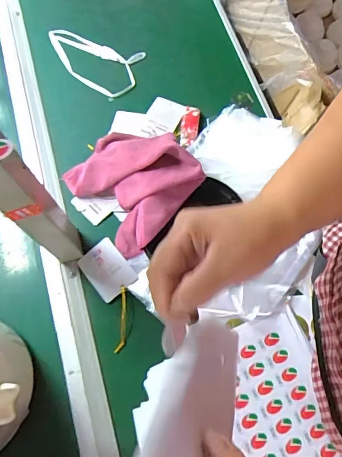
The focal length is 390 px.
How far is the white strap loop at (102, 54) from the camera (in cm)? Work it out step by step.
Edges: (48, 31), (145, 58)
Real span ≈ 16.1 cm
Span in pixels = √((145 - 48)² + (58 - 31)²) = 101 px
Distance = focal length · real span / span in pixels = 390 · 16.1 / 101 = 62.2 cm
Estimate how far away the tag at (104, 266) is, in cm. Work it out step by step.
Edges: (87, 252), (121, 293)
Real span ≈ 6.7 cm
Span in pixels = √((121 - 87)² + (293 - 252)²) = 53 px
Distance = focal length · real span / span in pixels = 390 · 6.7 / 53 = 49.3 cm
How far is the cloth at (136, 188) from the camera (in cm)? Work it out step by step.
Edges: (115, 245), (198, 161)
Real span ≈ 15.7 cm
Span in pixels = √((198 - 115)² + (245 - 161)²) = 118 px
Distance = focal length · real span / span in pixels = 390 · 15.7 / 118 = 51.9 cm
